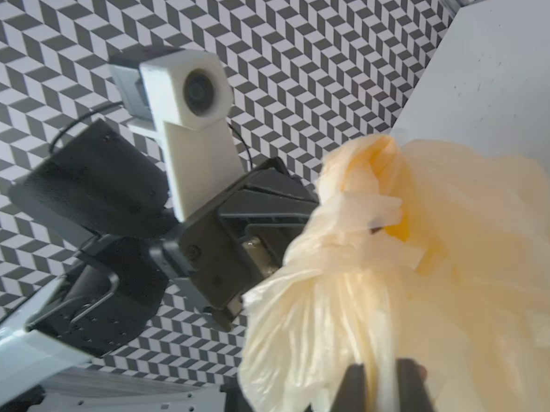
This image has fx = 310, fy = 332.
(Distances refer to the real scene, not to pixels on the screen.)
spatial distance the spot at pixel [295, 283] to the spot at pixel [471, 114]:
47 cm
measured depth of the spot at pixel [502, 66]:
41 cm
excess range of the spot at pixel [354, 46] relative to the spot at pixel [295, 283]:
53 cm
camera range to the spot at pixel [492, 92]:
41 cm
